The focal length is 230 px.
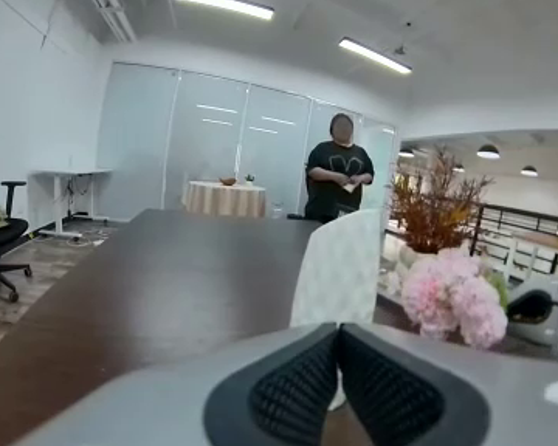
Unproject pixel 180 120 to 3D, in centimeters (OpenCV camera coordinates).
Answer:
(-150.6, -149.0, 327.2)

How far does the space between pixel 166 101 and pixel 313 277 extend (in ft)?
12.739

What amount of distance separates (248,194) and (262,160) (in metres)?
1.158

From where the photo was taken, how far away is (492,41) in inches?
81.69

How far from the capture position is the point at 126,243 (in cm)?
58.8

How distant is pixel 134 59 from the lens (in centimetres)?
286.1

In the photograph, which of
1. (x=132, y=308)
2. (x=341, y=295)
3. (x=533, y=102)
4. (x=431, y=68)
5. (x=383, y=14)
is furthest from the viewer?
(x=431, y=68)

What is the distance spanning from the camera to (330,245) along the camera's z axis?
0.171 metres

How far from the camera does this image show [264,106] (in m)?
3.504

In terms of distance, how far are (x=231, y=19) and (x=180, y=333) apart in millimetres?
4402

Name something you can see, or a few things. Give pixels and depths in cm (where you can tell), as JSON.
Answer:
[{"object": "tall white vase", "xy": [343, 270], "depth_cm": 16.6}, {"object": "person", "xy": [340, 172]}]

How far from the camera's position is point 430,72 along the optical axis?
3.456 metres

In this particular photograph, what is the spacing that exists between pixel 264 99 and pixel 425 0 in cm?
284.3

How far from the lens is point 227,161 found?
3573 millimetres

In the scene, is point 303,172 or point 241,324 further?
point 303,172

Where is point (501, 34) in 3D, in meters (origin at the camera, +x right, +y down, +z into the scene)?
(3.212, -2.898, 1.851)

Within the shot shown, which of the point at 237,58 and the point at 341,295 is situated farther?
the point at 237,58

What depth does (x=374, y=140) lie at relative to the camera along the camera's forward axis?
418.3 cm
